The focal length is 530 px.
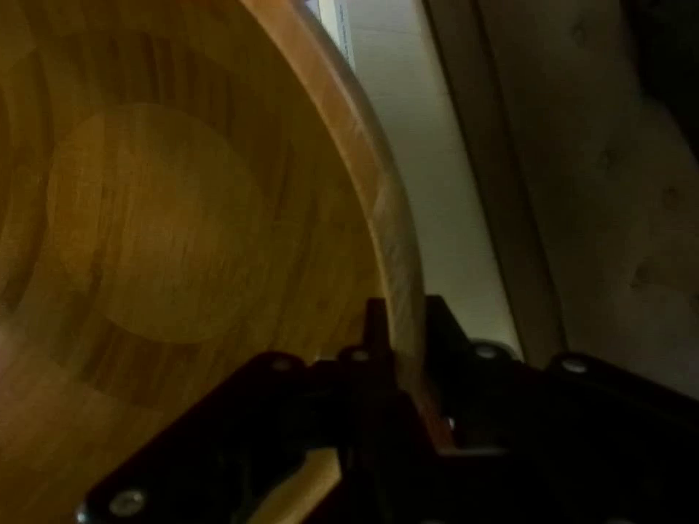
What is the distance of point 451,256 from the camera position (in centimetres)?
78.1

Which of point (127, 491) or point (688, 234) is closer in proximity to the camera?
point (127, 491)

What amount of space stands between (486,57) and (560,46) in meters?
0.09

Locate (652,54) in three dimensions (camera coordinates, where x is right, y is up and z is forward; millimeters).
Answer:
(382, 263, 712)

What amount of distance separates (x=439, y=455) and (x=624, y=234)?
2.325ft

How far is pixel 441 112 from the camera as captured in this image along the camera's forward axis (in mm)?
777

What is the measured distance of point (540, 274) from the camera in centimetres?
74.6

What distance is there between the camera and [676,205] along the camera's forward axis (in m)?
0.77

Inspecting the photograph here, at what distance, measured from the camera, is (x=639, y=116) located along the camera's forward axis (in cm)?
73.3

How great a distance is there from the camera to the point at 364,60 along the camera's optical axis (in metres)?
0.75

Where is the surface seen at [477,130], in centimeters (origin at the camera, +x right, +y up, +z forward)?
(17.3, 18.0, 74.8)

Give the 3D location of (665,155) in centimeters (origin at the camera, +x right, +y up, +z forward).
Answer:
(42.2, 14.3, 75.5)

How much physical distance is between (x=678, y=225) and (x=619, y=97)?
0.20 metres

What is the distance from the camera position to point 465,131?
0.76 metres

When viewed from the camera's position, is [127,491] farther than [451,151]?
No

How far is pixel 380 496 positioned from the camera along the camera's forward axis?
0.08 meters

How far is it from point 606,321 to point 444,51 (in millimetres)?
420

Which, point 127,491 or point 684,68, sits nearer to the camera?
point 127,491

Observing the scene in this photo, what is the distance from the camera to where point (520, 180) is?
2.391ft

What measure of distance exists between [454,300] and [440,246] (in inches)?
3.17

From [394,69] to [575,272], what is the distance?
1.207 ft
